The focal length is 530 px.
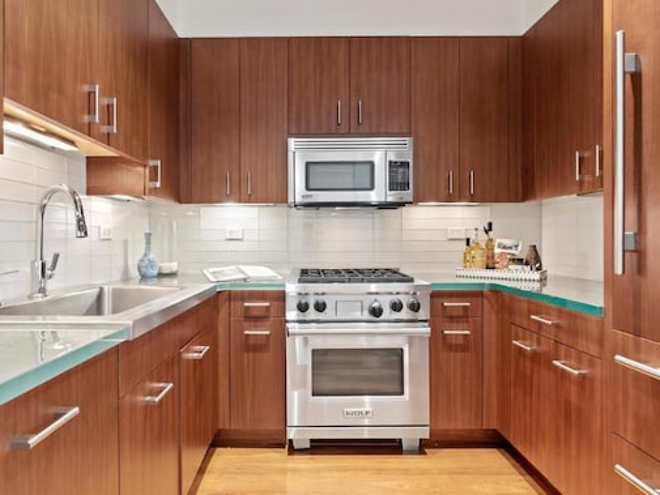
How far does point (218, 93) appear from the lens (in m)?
3.10

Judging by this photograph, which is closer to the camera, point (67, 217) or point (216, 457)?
point (67, 217)

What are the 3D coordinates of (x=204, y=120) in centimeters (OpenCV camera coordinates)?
(-74, -75, 310)

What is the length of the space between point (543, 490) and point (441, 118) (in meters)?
2.01

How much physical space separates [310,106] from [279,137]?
259 mm

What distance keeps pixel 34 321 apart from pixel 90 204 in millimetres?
1385

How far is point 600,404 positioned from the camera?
74.4 inches

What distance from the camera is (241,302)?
2774 mm

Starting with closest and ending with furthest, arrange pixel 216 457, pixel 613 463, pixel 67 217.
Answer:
1. pixel 613 463
2. pixel 67 217
3. pixel 216 457

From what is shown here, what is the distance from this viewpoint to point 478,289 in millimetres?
2819

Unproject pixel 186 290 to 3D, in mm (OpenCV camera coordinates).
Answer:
(-601, 180, 2195)

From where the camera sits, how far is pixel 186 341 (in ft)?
6.87

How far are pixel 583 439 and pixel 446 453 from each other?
95 cm

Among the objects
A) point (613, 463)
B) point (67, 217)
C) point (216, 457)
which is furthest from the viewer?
point (216, 457)

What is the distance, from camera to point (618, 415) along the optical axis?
158cm

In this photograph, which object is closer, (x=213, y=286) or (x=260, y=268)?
(x=213, y=286)

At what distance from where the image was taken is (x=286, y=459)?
2.71 m

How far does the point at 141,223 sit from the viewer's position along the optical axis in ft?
10.5

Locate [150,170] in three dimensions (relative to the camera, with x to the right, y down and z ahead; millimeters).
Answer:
(-881, -379, 2573)

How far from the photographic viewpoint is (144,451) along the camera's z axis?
1.57 metres

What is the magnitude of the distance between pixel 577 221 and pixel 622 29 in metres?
1.67

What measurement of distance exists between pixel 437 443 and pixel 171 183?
2.04 metres

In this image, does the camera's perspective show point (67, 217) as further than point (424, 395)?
No
